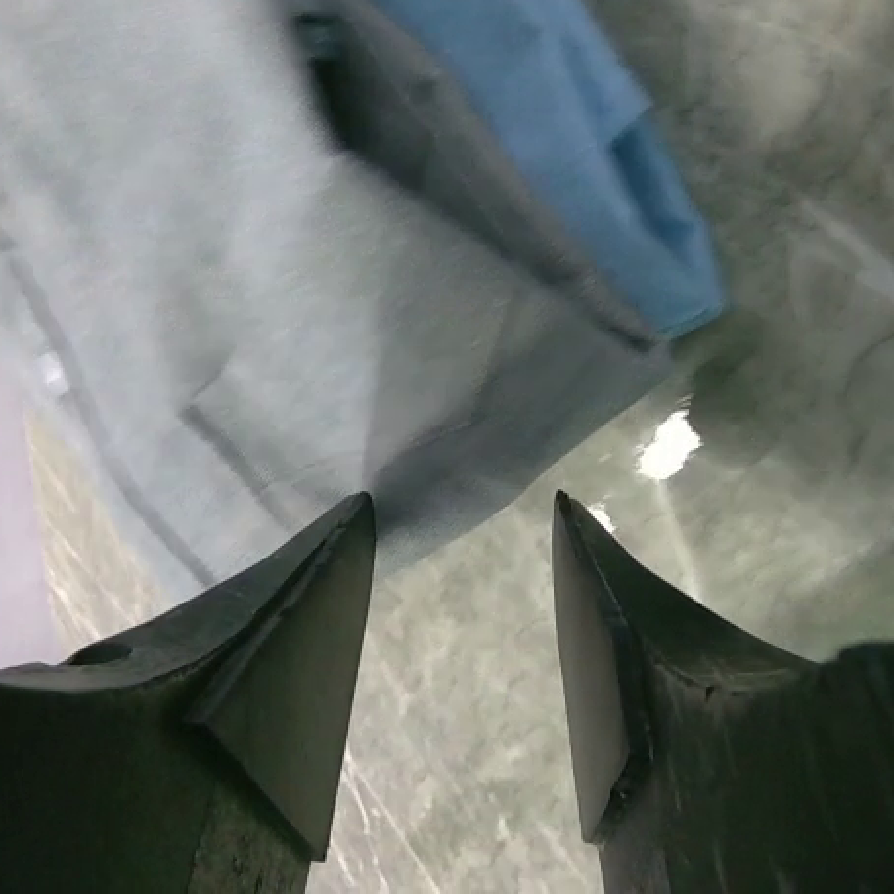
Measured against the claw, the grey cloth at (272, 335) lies left.
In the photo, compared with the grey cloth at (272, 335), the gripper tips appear lower.
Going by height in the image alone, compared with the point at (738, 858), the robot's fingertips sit higher.
